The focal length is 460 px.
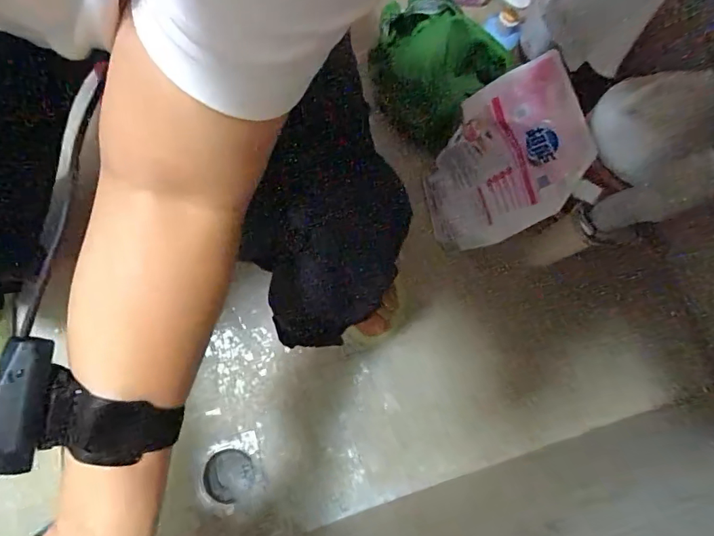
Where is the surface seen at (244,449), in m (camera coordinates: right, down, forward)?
(-0.161, 0.258, 0.647)

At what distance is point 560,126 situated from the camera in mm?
558

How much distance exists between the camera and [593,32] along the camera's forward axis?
1.076 ft

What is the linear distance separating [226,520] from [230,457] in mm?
80

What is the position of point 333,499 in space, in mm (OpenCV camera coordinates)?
(-33, 319, 633)

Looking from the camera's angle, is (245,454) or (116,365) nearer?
(116,365)

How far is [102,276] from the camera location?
10.03 inches

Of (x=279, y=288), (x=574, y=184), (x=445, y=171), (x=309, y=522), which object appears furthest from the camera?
(x=445, y=171)

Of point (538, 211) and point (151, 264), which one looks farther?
point (538, 211)

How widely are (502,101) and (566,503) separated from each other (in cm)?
50.9

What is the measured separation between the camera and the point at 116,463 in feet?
0.82

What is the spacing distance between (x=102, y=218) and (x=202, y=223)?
0.204 ft

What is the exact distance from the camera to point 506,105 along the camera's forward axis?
61.3 cm

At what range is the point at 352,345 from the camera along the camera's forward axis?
688 millimetres

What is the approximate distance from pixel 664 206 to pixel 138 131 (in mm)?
418

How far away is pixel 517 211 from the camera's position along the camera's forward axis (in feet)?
2.02

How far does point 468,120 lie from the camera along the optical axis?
25.75 inches

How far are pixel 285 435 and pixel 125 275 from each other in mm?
467

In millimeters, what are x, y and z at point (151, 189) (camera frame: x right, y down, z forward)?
(-112, -42, 245)

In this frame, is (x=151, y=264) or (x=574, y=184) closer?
(x=151, y=264)

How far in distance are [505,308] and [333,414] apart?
297 mm

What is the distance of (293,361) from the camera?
677 millimetres

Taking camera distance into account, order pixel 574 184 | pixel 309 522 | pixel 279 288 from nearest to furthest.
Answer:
1. pixel 279 288
2. pixel 574 184
3. pixel 309 522
